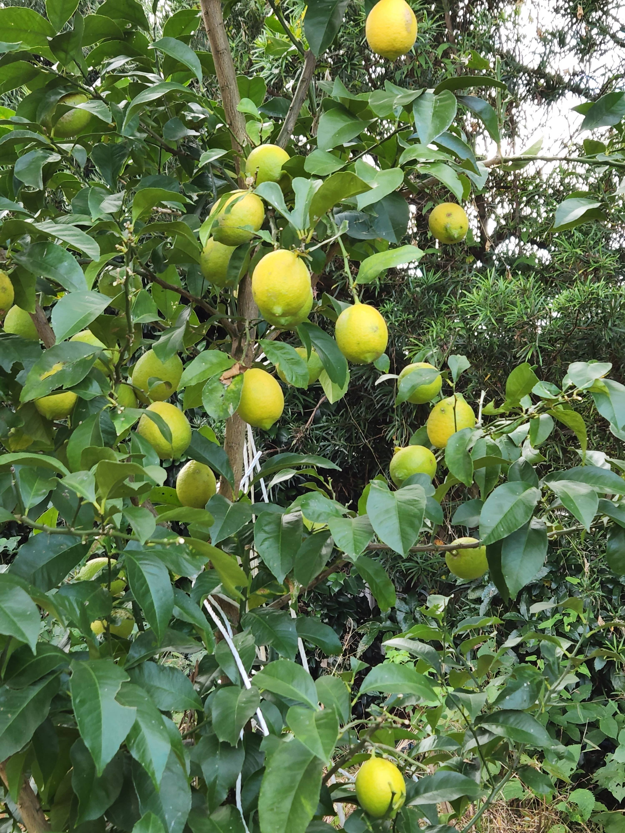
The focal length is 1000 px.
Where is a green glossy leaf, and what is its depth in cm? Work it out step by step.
Pixel: (100, 708)
Opposite edges: (93, 660), (102, 773)
Size in the image = sqrt((102 - 93)^2 + (773 - 660)^2) = 113 px
Physical size: about 10.8 cm
Distance = focal length * physical size / size in the image = 1000 * 10.8 / 113 = 95.6 cm
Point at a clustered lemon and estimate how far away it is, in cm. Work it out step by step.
Pixel: (281, 283)
Opposite edges: (278, 316), (283, 249)
Size in the image = sqrt((283 - 278)^2 + (316 - 249)^2) = 67 px
Physical size: about 7.7 cm
Distance = focal length * physical size / size in the image = 1000 * 7.7 / 67 = 114.9 cm
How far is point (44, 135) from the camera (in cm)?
137.0
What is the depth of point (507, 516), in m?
1.16
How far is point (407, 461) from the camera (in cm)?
133.1
